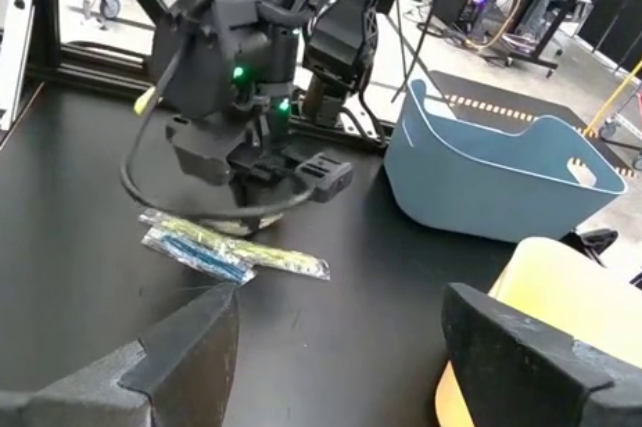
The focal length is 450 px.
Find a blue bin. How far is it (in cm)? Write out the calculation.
Pixel: (483, 182)
Opposite edges: (390, 144), (607, 203)
Size in the image = sqrt((607 - 390)^2 + (203 - 144)^2) = 225 px
Real size ≈ 26.8 cm
Distance = focal length * real size / size in the image = 450 * 26.8 / 225 = 53.6 cm
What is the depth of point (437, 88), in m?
3.179
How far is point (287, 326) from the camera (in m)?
0.398
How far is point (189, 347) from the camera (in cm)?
7.2
